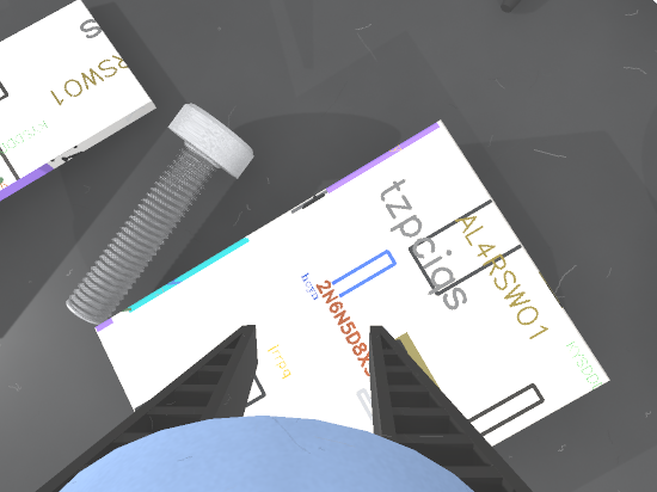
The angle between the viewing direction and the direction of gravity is 13 degrees.
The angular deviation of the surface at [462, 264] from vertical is 90 degrees.
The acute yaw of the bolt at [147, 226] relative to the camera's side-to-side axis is 53 degrees.
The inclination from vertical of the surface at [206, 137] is 70 degrees.
